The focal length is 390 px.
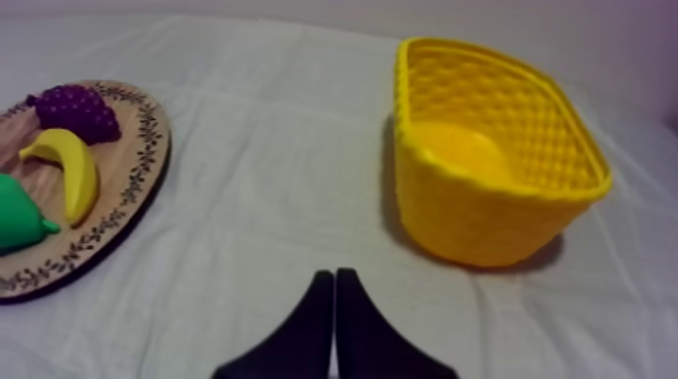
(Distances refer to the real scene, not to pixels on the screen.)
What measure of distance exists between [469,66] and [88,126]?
39.7 centimetres

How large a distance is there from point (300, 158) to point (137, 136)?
6.52 inches

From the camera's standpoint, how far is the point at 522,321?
27.7 centimetres

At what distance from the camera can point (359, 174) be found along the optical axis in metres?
0.364

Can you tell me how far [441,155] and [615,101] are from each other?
464mm

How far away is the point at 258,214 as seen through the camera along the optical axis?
316 millimetres

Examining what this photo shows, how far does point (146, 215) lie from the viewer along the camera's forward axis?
0.297 meters

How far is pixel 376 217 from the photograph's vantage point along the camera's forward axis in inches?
13.08

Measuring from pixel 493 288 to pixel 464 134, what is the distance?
0.639 feet

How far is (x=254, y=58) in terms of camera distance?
0.488 metres

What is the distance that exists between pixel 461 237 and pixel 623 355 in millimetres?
192

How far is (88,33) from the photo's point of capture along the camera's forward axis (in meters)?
0.502

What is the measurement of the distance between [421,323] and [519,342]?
0.265 ft

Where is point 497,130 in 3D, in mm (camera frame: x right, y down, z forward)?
(166, -68, 417)

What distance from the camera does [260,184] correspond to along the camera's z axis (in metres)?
0.338

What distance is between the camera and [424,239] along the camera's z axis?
297 mm

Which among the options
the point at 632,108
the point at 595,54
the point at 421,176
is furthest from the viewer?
the point at 632,108

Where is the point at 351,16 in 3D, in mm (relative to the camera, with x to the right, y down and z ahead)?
(2, -275, 575)

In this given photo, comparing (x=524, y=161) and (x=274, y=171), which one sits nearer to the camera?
(x=274, y=171)

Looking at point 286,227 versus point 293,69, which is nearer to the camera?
point 286,227

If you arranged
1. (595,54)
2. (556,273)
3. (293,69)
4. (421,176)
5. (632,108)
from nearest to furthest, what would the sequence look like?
(421,176)
(556,273)
(293,69)
(595,54)
(632,108)

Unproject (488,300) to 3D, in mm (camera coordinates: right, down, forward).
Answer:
(109, 87, 288)

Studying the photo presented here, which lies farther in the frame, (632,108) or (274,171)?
(632,108)
